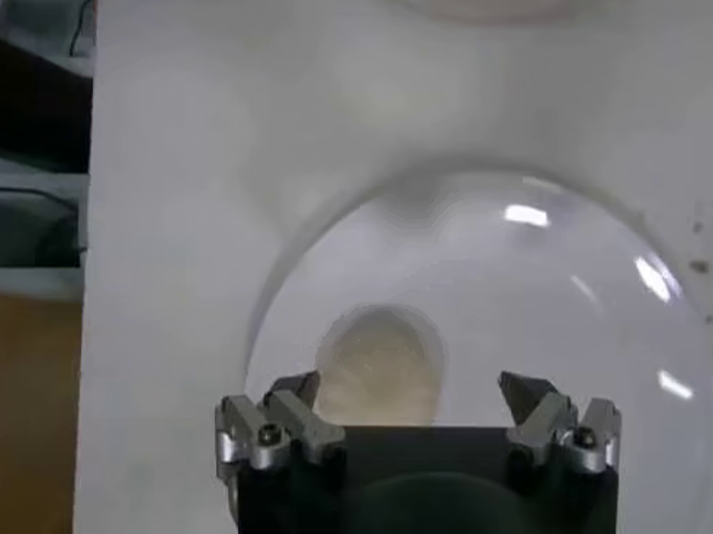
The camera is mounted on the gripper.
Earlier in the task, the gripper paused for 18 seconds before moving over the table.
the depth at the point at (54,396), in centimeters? 107.4 centimeters
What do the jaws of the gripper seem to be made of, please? Metal, with dark tips
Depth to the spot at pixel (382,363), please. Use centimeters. 32.6 centimeters
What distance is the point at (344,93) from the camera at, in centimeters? 35.1 centimeters
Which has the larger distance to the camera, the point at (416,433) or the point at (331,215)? the point at (331,215)
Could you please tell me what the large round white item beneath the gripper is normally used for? It looks like a plate or shallow dish, which is normally used for holding or serving food.
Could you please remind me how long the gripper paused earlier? 18 seconds
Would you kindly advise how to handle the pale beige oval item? Grip it gently, without squeezing
